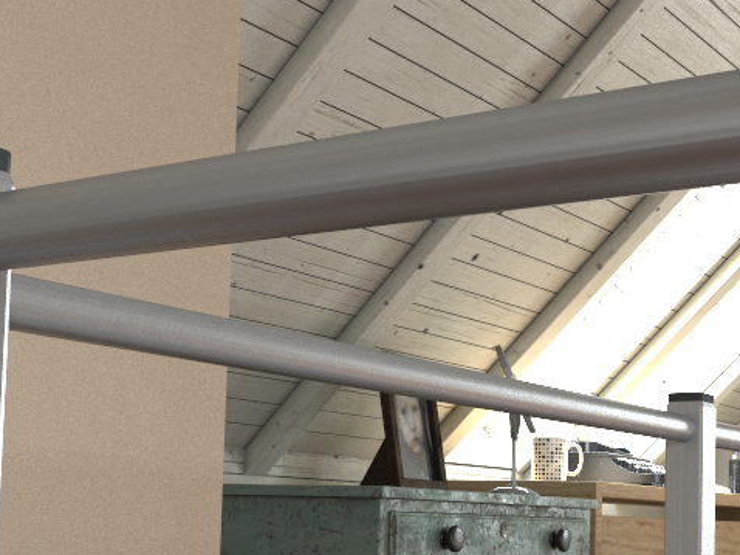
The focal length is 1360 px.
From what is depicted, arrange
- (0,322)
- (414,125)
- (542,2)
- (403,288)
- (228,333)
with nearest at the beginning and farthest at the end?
1. (414,125)
2. (0,322)
3. (228,333)
4. (542,2)
5. (403,288)

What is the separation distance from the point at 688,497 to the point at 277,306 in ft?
4.72

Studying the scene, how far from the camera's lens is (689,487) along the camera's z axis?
1124mm

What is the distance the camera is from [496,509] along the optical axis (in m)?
2.47

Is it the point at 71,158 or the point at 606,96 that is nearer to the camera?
the point at 606,96

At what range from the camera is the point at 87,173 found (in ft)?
4.46

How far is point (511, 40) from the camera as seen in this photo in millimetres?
2353

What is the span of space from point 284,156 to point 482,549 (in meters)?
2.13

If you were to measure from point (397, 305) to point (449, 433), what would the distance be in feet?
2.12

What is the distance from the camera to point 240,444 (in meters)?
2.75

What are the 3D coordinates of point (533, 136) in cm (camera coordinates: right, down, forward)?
(4, -3, 30)

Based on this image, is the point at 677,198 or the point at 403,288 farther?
the point at 677,198

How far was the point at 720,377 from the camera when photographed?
13.4 feet

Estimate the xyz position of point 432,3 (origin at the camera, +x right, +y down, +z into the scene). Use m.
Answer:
(0.10, -0.42, 2.17)

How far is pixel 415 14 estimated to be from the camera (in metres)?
2.16

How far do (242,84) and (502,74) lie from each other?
0.55 metres

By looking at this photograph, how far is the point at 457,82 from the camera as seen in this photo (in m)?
2.34

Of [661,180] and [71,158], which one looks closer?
[661,180]

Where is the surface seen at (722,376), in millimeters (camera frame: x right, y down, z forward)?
(1060, 299, 4084)

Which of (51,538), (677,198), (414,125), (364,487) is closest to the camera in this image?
(414,125)

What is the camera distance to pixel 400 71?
88.1 inches

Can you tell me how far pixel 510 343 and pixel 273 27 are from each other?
4.36 feet

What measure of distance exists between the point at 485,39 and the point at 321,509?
0.83 m
